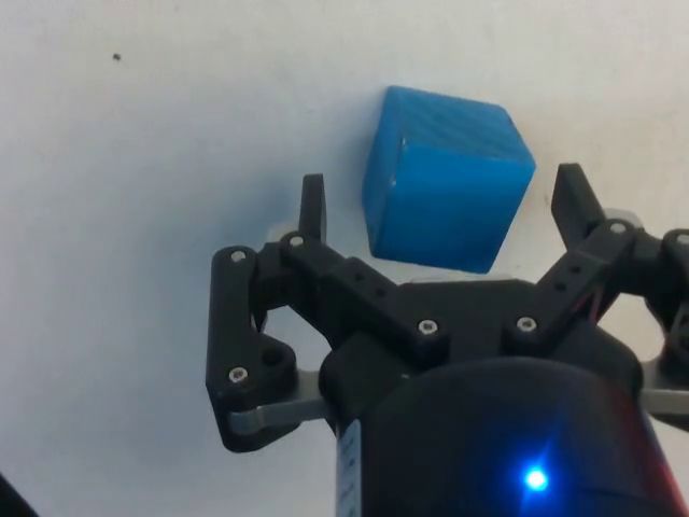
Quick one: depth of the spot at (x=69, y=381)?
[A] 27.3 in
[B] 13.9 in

[B]

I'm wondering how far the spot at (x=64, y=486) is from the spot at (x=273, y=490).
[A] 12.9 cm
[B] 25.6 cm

[A]

